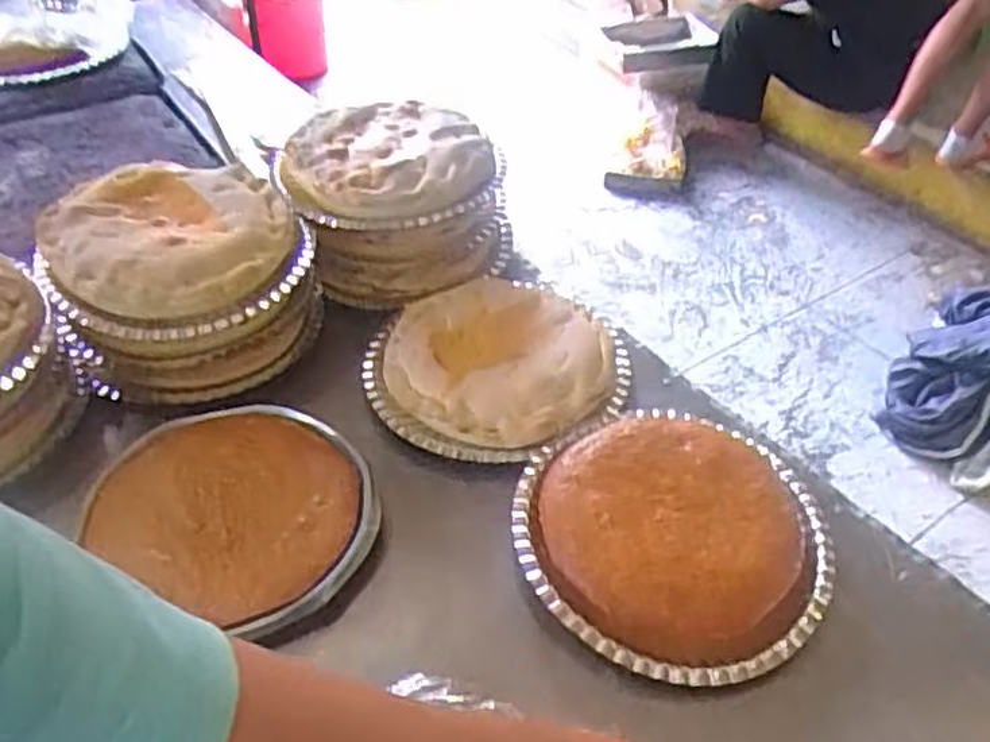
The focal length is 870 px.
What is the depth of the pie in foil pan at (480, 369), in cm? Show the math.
Edges: (360, 369), (632, 369)
Physical size: about 22.7 cm
Size in pixels = 632 - 360 = 272 px
Depth = focal length * physical size / size in pixels = 870 * 22.7 / 272 = 72.6 cm
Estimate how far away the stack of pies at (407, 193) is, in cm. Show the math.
Edges: (272, 173), (505, 173)
Physical size: about 22.7 cm
Size in pixels = 505 - 272 = 233 px
Depth = focal length * physical size / size in pixels = 870 * 22.7 / 233 = 84.8 cm
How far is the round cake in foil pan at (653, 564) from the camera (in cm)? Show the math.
Edges: (514, 548), (830, 548)
Physical size: about 22.3 cm
Size in pixels = 830 - 514 = 316 px
Depth = focal length * physical size / size in pixels = 870 * 22.3 / 316 = 61.4 cm
